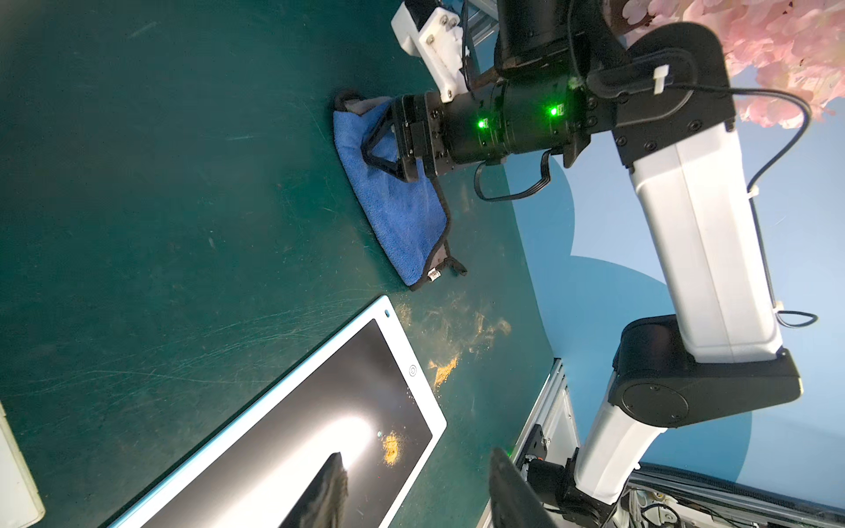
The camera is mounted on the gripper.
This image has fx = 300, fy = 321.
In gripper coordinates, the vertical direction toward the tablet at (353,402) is down.
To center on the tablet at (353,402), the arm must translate left.
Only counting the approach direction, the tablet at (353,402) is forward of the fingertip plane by 14.4 cm.
